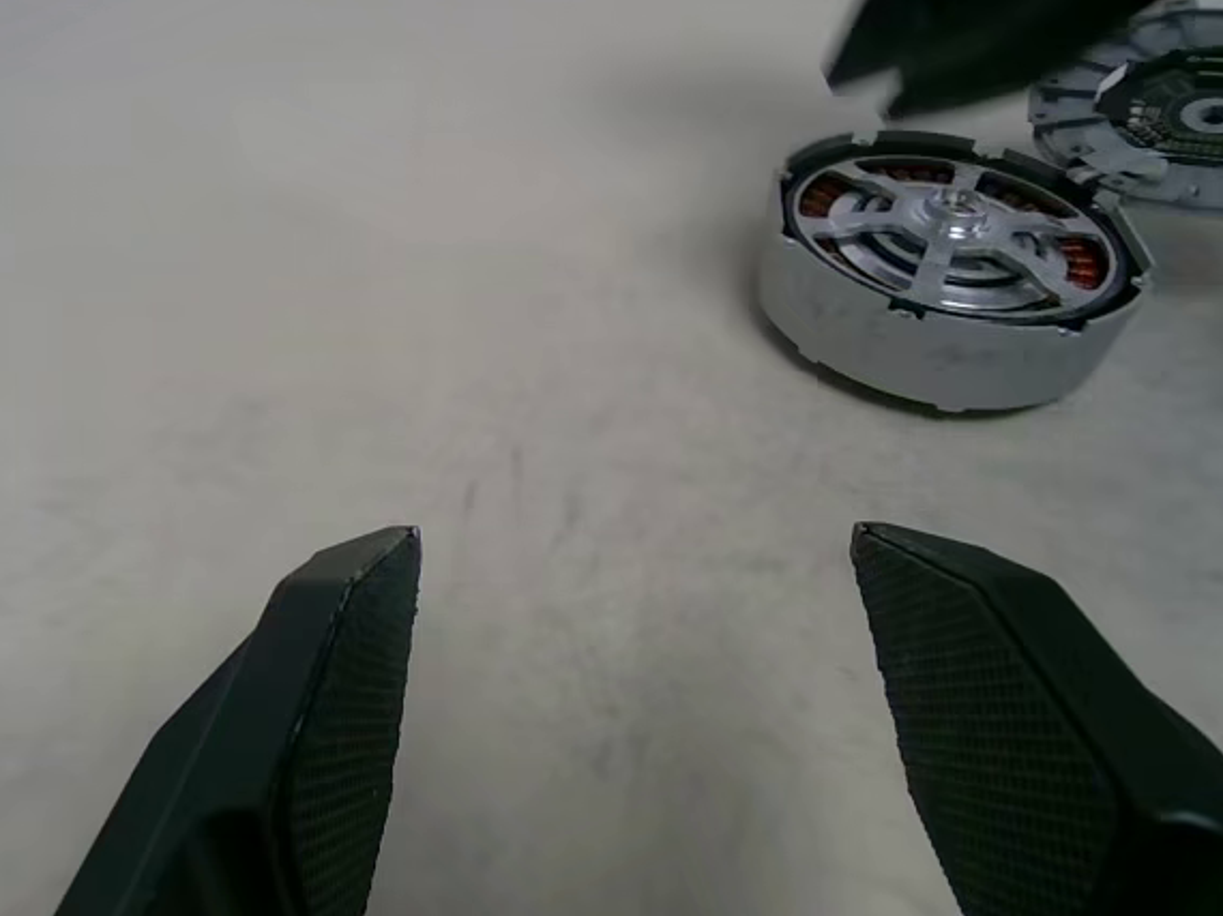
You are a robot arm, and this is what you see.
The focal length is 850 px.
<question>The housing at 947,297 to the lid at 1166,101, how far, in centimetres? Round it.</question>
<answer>My estimate is 10 cm.</answer>
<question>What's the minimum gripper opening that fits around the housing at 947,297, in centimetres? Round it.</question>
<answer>About 9 cm, judging by the image.</answer>
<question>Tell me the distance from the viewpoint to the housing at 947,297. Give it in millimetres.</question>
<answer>200 mm.</answer>
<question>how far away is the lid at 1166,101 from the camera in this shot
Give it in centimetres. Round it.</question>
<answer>It's about 23 cm away.</answer>
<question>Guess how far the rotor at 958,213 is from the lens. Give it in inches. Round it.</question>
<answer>Somewhere near 8 in.</answer>
